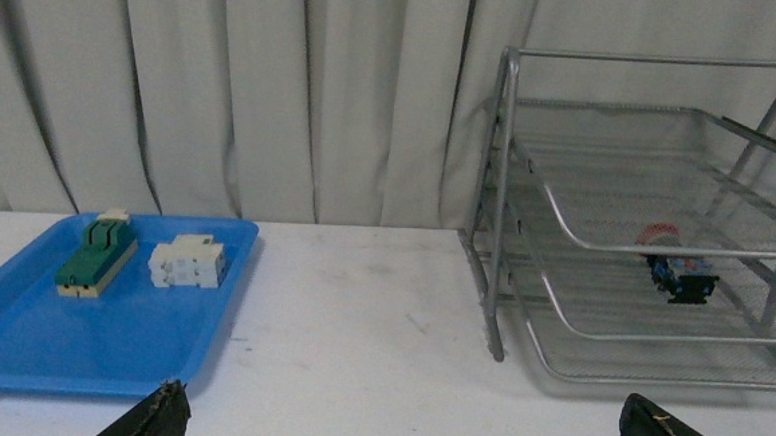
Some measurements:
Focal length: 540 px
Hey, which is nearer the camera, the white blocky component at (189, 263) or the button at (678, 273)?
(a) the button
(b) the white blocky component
a
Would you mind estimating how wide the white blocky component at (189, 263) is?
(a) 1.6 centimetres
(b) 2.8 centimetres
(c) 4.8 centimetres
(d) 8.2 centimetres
d
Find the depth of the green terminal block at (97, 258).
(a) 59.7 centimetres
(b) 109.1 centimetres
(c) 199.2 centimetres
a
